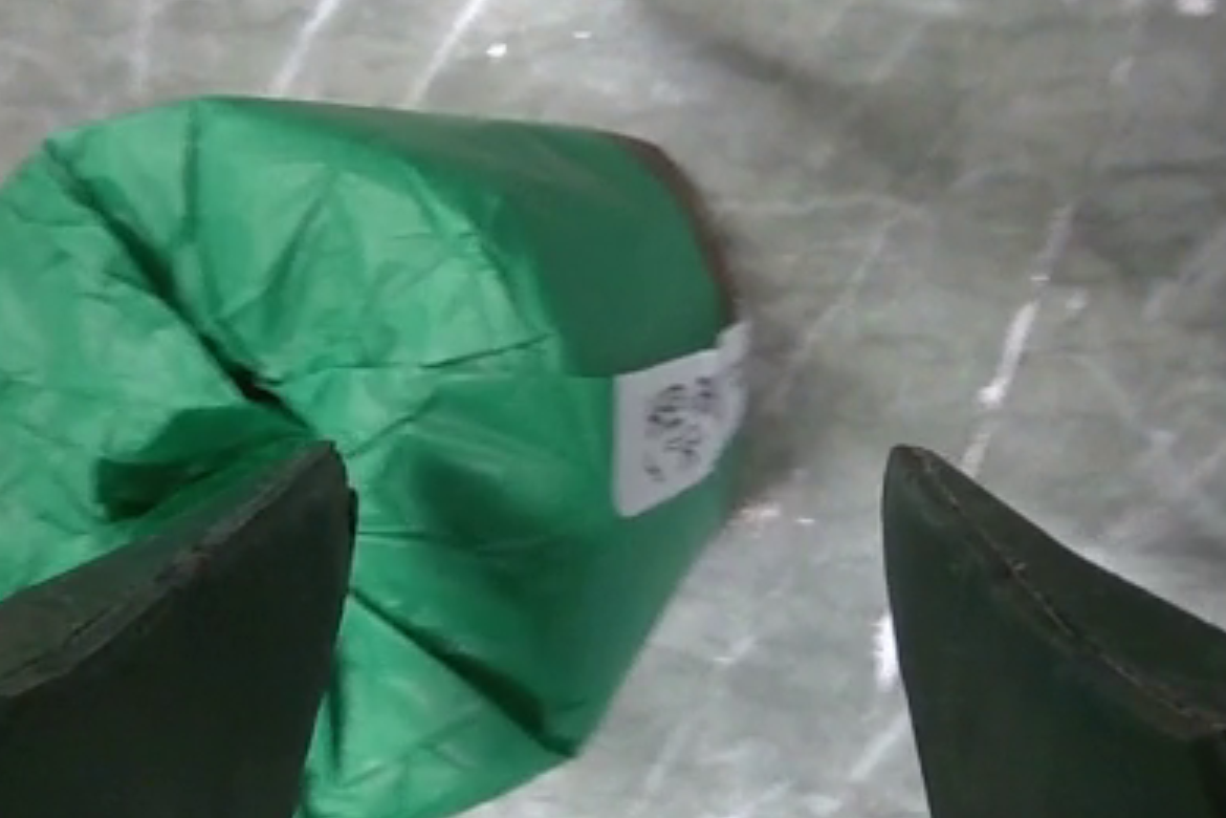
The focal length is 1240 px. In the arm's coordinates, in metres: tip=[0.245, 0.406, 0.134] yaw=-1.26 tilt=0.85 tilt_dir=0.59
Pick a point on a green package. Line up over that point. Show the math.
Green package: at (315, 335)
Where the gripper would land: (678, 445)
Gap right in the picture ≈ -0.039 m
Gap up in the picture ≈ 0.017 m
Picture right, in the arm's axes = (cos(yaw), sin(yaw)) = (cos(-1.26), sin(-1.26)) = (0.306, -0.952)
Picture up, in the arm's axes = (-sin(yaw), cos(yaw)) = (0.952, 0.306)
Move = gap right × picture right + gap up × picture up = -0.039 × (0.306, -0.952) + 0.017 × (0.952, 0.306) = (0.004, 0.042) m
Goal = tip + move = (0.245, 0.406) + (0.004, 0.042) = (0.249, 0.448) m
Distance to move = √(0.004² + 0.042²) = 0.042 m
Lined up before the move (within 0.02 m)? 0.042 ≥ 0.02, so no
